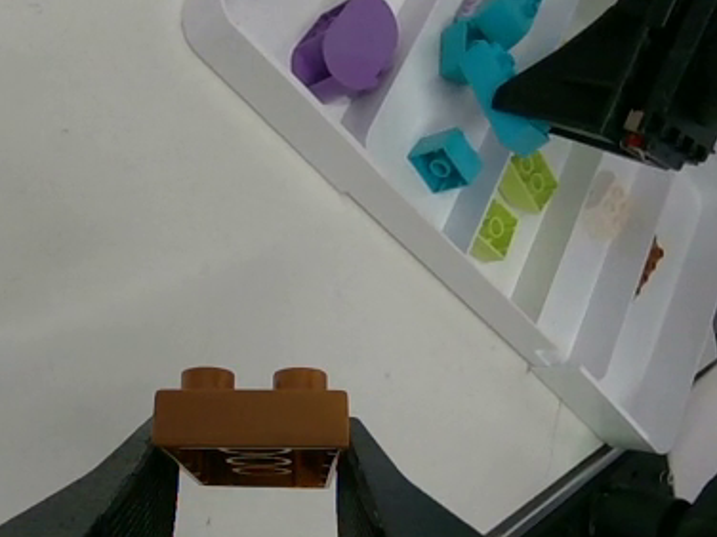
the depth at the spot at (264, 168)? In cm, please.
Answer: around 41.8 cm
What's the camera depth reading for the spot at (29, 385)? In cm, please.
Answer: around 32.6 cm
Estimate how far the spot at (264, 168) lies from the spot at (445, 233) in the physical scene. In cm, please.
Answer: around 13.5 cm
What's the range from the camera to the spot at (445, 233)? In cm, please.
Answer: around 49.2 cm
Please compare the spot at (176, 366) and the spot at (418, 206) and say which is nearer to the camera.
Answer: the spot at (176, 366)
